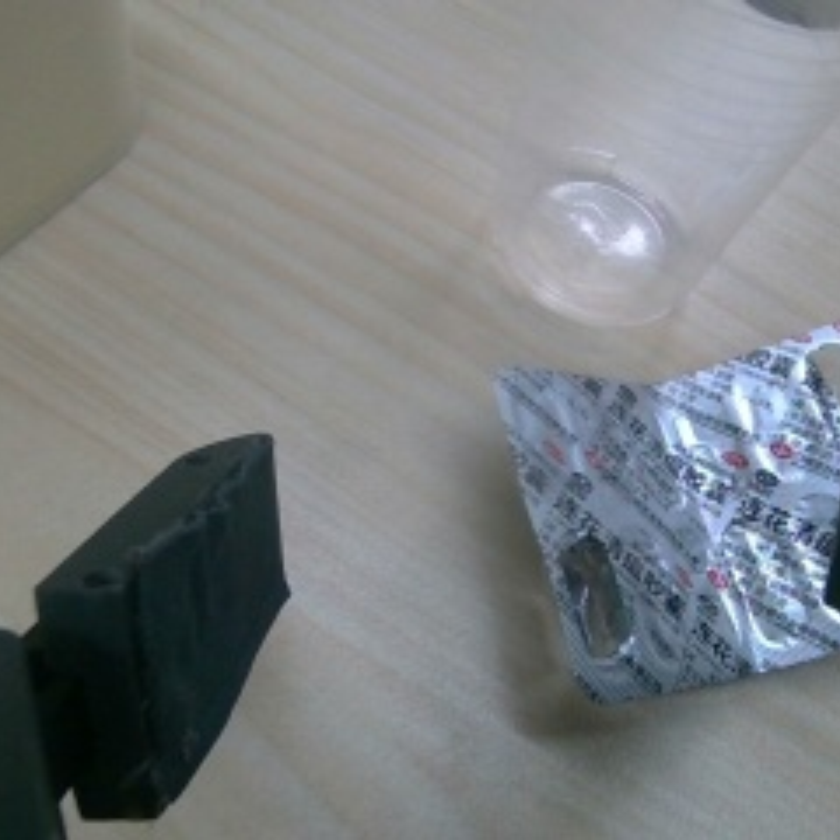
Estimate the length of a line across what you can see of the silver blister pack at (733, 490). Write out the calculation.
Real size ≈ 5.6 cm
Opposite edges: (712, 368), (765, 668)
Size in the image = sqrt((765 - 712)^2 + (668 - 368)^2) = 305 px
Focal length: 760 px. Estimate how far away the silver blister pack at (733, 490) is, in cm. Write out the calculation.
Depth = focal length * real size / size in the image = 760 * 5.6 / 305 = 14.0 cm
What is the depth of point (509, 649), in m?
0.129
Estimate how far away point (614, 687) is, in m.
0.116
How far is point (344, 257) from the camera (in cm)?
16.0
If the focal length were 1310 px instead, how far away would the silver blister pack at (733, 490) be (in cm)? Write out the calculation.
Depth = focal length * real size / size in the image = 1310 * 5.6 / 305 = 24.1 cm
